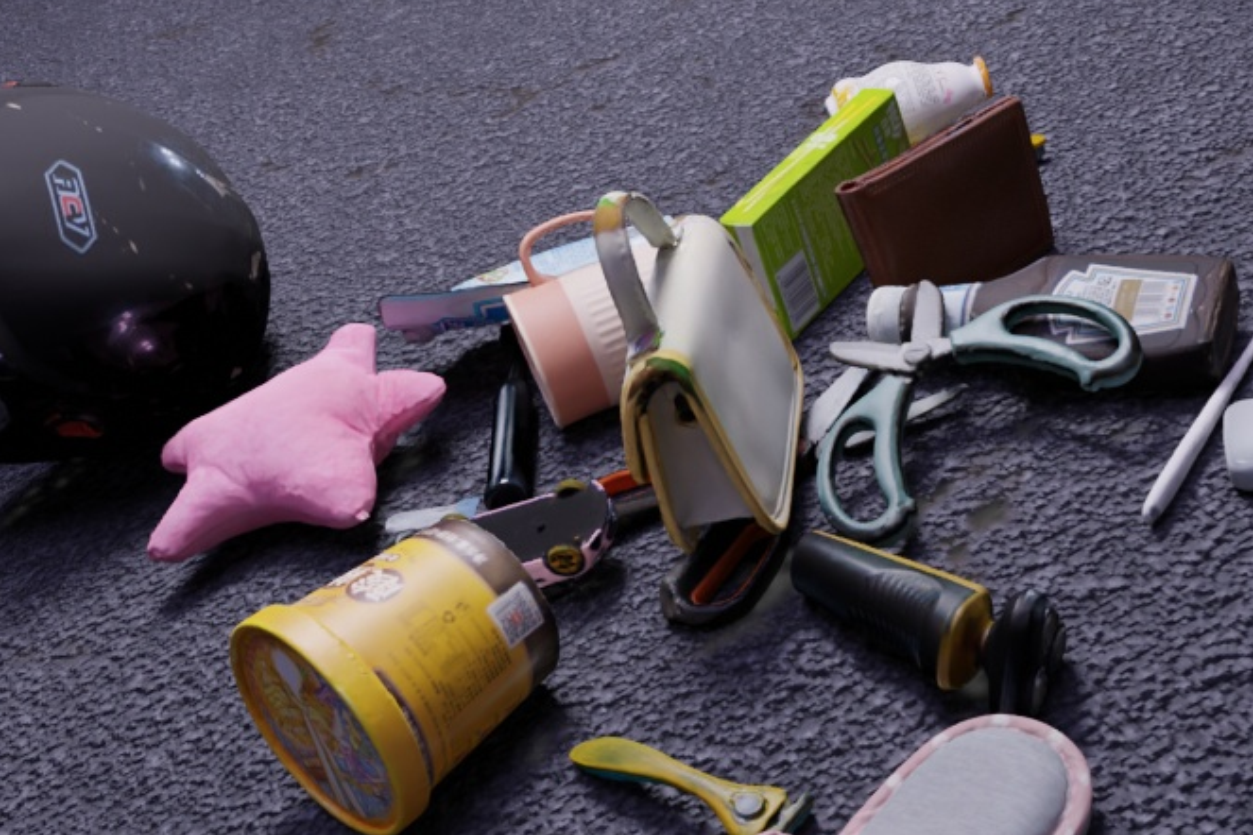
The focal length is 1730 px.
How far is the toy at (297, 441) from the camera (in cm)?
102.6
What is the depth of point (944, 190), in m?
0.980
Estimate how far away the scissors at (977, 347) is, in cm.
87.5
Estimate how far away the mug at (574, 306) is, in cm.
102.0
